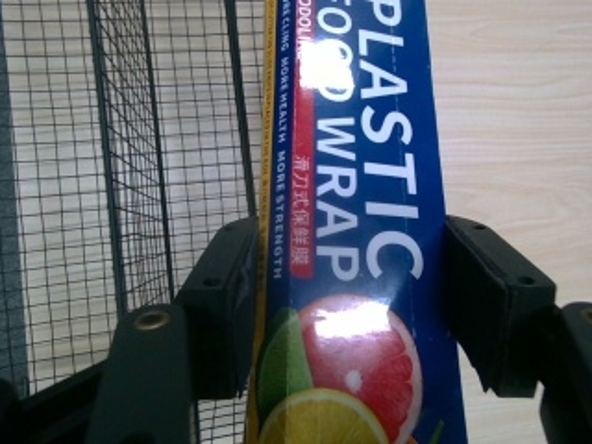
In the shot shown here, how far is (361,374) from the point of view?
0.077m

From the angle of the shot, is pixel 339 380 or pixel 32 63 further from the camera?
pixel 32 63

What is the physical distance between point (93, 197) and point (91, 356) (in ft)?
0.428

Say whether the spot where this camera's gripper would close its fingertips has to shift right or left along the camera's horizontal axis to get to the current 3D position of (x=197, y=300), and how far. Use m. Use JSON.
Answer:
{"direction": "left", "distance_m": 0.032}

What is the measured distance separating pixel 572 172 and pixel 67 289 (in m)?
0.486

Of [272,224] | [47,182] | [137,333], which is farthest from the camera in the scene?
[47,182]

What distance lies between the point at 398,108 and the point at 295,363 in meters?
0.068

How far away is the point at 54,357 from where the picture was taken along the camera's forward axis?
0.330 m

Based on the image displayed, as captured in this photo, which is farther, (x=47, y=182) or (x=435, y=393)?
(x=47, y=182)

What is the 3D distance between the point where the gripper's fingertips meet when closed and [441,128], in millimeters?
310

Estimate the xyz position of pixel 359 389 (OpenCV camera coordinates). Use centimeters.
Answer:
(1.2, 3.2, 7.6)

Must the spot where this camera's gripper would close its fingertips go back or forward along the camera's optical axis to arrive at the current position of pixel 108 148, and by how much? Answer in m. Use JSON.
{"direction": "forward", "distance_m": 0.065}

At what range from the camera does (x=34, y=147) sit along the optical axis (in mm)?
332

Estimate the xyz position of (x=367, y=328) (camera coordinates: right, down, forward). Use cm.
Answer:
(1.4, 2.1, 8.1)

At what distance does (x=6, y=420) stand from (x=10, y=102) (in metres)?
0.353

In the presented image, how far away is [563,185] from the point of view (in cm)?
39.6

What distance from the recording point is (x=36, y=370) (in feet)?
1.075

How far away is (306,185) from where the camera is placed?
86 mm

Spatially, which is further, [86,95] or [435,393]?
[86,95]

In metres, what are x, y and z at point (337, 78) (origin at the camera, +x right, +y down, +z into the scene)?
(0.010, -0.035, 0.097)

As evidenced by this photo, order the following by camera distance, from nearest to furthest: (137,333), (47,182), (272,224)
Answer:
1. (137,333)
2. (272,224)
3. (47,182)

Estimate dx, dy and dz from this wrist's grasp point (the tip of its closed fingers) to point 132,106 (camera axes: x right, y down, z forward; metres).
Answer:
(-0.151, -0.105, 0.229)

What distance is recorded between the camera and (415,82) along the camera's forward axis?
110 mm

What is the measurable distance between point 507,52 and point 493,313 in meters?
0.408

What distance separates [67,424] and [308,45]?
0.090 metres

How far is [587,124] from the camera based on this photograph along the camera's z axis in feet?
1.320

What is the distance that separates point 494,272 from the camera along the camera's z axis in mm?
75
